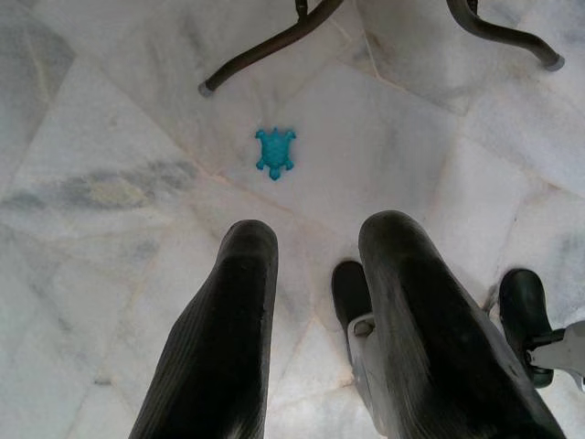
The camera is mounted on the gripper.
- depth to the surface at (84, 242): 69.0 cm
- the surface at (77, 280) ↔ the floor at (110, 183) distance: 18.6 cm
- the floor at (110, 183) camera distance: 69.2 cm
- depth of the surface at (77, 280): 68.8 cm
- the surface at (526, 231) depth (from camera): 65.1 cm
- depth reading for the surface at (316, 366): 65.0 cm
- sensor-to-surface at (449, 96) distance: 66.8 cm
